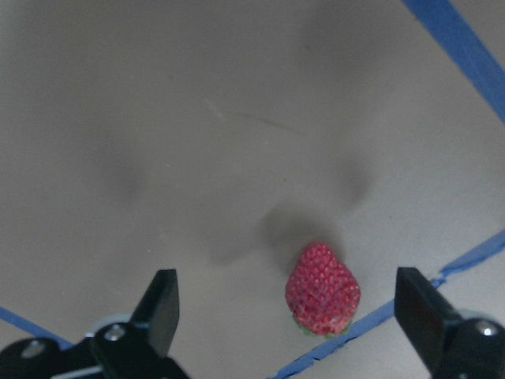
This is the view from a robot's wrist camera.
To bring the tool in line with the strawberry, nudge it right.
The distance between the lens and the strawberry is 0.150 meters.
